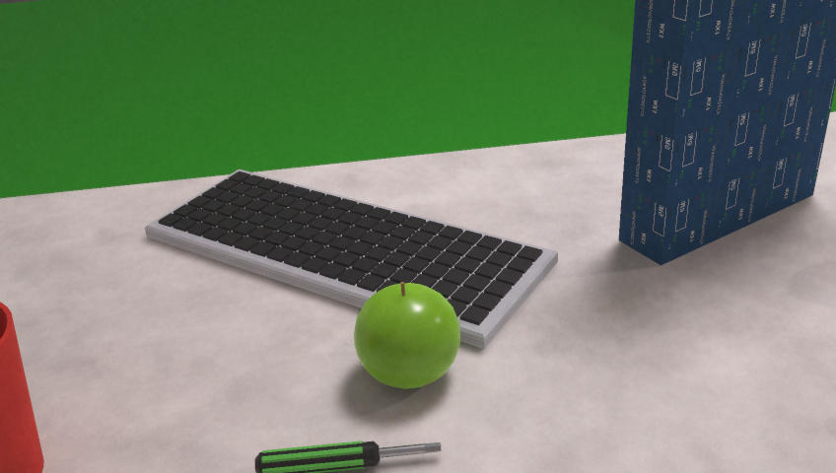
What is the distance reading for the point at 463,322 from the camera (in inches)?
24.82

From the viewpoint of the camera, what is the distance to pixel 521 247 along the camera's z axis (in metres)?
0.712

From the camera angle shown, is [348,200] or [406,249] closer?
[406,249]

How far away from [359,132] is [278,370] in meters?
2.466

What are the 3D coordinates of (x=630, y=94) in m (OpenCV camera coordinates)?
(0.167, -0.112, 0.666)

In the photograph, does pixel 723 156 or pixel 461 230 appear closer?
pixel 723 156

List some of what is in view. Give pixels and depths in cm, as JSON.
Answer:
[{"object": "screwdriver", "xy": [333, 456], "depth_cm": 52.3}]

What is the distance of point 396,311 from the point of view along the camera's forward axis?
560 millimetres

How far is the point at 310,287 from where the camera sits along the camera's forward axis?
697 mm

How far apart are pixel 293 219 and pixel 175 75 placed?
10.252 ft

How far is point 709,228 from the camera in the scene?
71.6 centimetres

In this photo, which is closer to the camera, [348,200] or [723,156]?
[723,156]

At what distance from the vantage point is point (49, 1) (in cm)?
488.0

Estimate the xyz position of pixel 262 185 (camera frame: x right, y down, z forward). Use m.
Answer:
(-0.153, -0.050, 0.835)

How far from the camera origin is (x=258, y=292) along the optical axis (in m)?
0.707

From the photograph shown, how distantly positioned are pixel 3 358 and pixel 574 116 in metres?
2.718

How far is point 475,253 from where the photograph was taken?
2.311ft

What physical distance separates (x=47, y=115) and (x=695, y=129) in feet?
10.572
